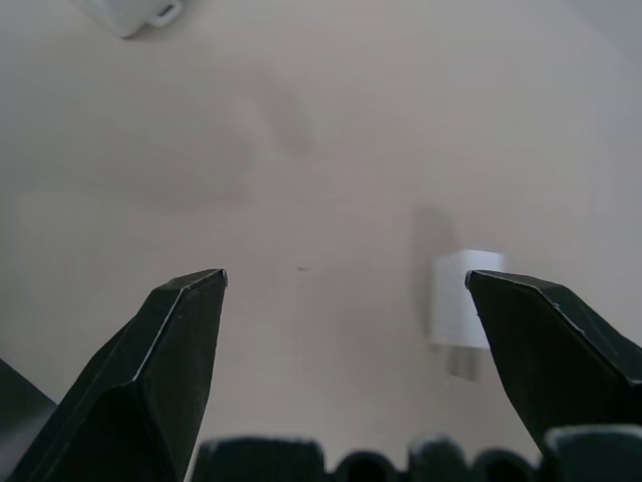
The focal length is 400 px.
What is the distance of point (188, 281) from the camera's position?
84 mm

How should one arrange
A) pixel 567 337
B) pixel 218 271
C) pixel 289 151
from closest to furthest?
pixel 567 337
pixel 218 271
pixel 289 151

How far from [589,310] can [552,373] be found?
0.042 ft

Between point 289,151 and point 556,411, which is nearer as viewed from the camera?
point 556,411

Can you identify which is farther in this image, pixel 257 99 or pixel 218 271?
pixel 257 99

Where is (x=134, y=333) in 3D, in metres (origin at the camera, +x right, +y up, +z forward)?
(-0.030, -0.015, 0.065)

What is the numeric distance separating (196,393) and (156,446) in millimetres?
16

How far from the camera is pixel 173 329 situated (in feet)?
0.22

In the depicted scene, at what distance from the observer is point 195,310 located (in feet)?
0.26

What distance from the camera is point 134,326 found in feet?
0.22

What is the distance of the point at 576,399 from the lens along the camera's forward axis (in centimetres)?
6.5

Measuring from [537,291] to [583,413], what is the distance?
0.02 meters

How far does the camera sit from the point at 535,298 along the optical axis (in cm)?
7.4

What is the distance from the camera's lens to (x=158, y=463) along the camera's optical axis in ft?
0.21

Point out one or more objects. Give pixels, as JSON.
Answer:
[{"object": "white charger", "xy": [464, 298]}]

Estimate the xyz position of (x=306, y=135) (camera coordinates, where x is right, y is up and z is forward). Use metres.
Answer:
(-0.005, 0.060, 0.225)

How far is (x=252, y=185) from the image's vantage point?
208mm

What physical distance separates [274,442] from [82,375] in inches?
1.22
